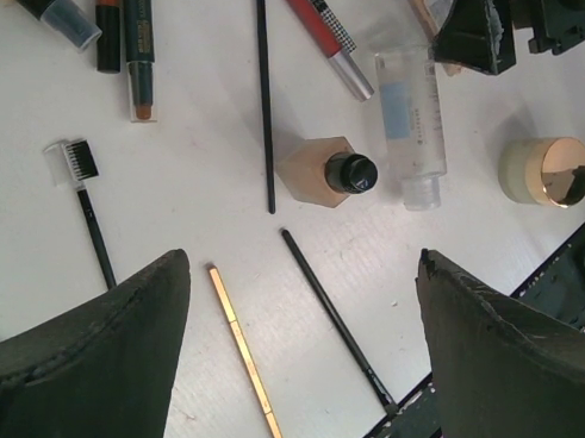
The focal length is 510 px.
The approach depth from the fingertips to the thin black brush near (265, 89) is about 0.199 metres.
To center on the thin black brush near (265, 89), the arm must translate left.
